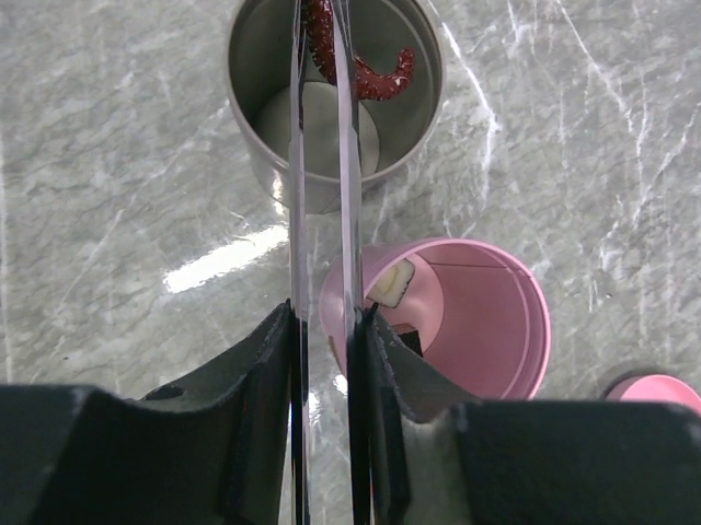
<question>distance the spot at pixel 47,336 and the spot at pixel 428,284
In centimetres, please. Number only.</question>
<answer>30</answer>
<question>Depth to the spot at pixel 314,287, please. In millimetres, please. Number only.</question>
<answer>352</answer>
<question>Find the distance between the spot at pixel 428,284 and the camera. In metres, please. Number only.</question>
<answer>0.36</answer>
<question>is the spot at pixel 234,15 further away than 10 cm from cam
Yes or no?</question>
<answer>yes</answer>
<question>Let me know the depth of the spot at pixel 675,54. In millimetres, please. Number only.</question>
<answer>396</answer>
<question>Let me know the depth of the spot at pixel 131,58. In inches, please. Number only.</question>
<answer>13</answer>
